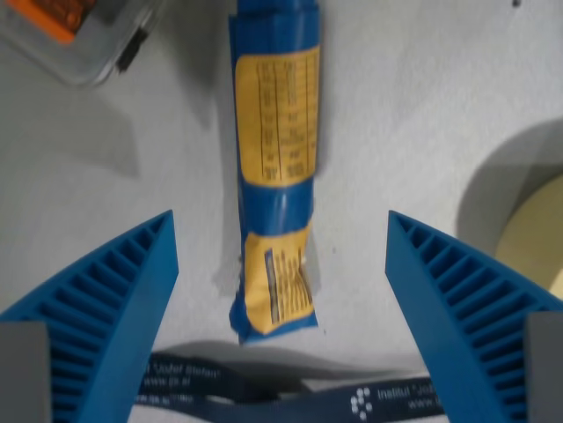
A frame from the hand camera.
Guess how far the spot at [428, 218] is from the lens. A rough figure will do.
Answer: approximately 25 cm
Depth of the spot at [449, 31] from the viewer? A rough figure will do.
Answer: approximately 22 cm
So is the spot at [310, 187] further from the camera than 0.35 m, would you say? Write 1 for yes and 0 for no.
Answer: 0
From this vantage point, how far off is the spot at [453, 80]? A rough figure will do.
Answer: approximately 23 cm
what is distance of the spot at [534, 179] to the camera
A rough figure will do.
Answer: approximately 25 cm
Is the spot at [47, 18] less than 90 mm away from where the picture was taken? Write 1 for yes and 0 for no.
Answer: 0
